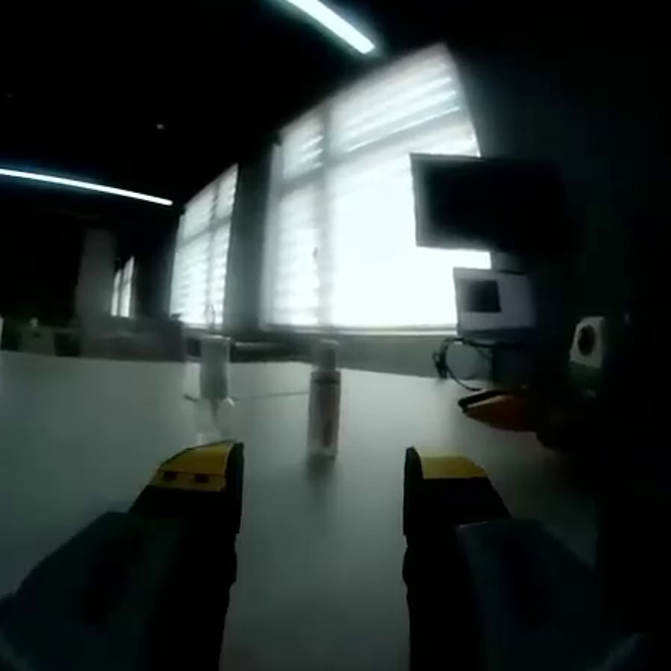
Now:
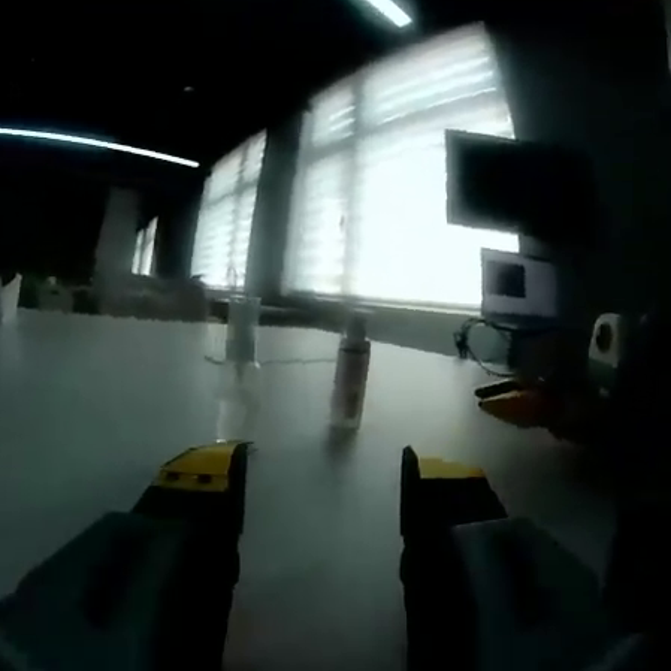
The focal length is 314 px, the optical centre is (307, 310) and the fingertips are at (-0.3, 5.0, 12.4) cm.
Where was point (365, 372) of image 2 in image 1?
[338, 402]
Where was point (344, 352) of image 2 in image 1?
[316, 383]
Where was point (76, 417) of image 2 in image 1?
[63, 455]
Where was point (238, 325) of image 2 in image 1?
[210, 362]
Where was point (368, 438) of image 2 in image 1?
[347, 463]
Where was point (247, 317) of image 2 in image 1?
[219, 354]
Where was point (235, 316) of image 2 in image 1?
[207, 353]
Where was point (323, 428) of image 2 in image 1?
[302, 457]
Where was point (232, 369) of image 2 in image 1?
[208, 406]
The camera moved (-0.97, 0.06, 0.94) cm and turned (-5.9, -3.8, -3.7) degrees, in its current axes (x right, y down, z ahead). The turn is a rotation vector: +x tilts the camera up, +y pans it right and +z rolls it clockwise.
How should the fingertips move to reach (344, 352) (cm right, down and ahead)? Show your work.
Same point in image 1: (316, 383)
Lens distortion: small
Without the rotation = (316, 383) rotated by (5.9, 3.8, 3.7) degrees = (333, 351)
Parallax in x = 333 − 344 = -11 px
Pixels from centre = 333 − 307 = 26 px
Depth = (focal length × move right − pixels from centre × move ahead) / parallax = (314 × (-0.97) − 26 × 0.94) / (-11) = (-304.58 − 24.44) / (-11) = -329.02 / (-11) = 29.9 cm
Right of the camera = (x − centre x) × depth / focal length = (344 − 307) × 29.9 / 314 = 3.5 cm
Down from the camera = (y − centre y) × depth / focal length = (352 − 310) × 29.9 / 314 = 4.0 cm
Offset = (right, down, depth) − fingertips = (3.5, 4.0, 29.9) − (-0.3, 5.0, 12.4) = (3.8, -1.0, 17.5) cm
Would closing now pinch that exact spot? no
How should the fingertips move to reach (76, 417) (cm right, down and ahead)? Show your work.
Same point in image 1: (63, 455)
Lens distortion: too large to triangulate
Depth by eye ≈ 21.9 cm
Right of the camera ≈ -21.4 cm
Down from the camera ≈ 9.9 cm
Offset = (right, down, depth) − fingertips = (-21.4, 9.9, 21.9) − (-0.3, 5.0, 12.4) = (-21.1, 4.9, 9.5) cm
Would closing now pinch that exact spot? no
